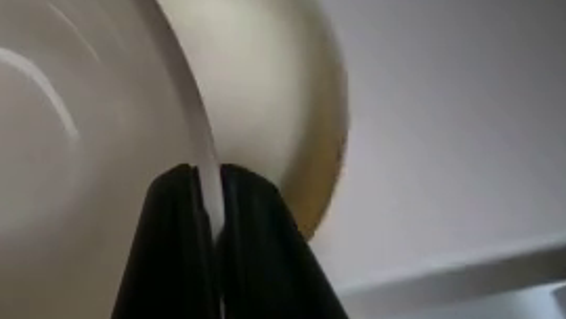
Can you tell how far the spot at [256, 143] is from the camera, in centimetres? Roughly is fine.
approx. 24 cm
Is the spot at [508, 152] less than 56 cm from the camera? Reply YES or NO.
YES
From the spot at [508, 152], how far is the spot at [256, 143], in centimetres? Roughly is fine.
approx. 8 cm
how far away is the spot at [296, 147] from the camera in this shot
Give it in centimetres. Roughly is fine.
approx. 23 cm
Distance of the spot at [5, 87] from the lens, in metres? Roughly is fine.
approx. 0.16 m
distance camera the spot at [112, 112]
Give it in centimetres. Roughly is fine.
approx. 15 cm
